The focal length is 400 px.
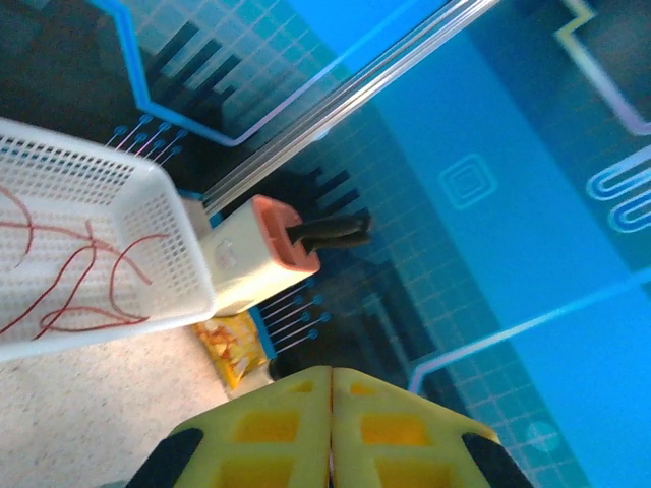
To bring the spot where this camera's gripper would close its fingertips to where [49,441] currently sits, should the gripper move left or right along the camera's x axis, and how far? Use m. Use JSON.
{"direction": "left", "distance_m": 0.287}

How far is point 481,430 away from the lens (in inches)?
2.49

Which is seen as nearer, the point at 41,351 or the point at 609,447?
the point at 41,351

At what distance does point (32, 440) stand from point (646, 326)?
2.457 ft

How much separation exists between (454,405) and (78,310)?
0.570 meters

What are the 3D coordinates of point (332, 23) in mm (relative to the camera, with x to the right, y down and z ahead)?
(10, -334, 598)

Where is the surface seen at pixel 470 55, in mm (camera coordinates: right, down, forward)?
(244, -316, 661)

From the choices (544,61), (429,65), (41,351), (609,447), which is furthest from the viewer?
(429,65)

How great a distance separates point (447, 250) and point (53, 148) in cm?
58.2

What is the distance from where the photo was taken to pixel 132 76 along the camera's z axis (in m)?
0.537

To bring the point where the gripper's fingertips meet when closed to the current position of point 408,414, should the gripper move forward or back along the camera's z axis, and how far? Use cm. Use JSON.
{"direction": "back", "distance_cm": 2.4}

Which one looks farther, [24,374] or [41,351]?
[24,374]

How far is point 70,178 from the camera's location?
0.528m

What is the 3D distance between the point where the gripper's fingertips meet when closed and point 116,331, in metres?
0.389

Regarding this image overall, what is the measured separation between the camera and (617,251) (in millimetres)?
551

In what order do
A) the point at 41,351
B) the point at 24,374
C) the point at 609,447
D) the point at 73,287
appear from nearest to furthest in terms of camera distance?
the point at 41,351, the point at 24,374, the point at 73,287, the point at 609,447

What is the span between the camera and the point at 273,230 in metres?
0.624

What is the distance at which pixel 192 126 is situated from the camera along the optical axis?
674 millimetres

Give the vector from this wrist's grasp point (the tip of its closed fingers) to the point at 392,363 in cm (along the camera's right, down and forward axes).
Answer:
(11.6, 17.7, 60.2)

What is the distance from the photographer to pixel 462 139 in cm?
66.1

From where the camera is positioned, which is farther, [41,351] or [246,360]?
[246,360]

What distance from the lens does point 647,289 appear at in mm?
533

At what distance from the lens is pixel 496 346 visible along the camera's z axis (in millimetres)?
618

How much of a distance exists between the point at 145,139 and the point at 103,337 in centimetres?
37.9

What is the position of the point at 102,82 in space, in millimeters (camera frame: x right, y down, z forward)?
(-298, -215, 524)

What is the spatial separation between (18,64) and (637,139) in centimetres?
80.0

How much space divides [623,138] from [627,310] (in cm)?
24.2
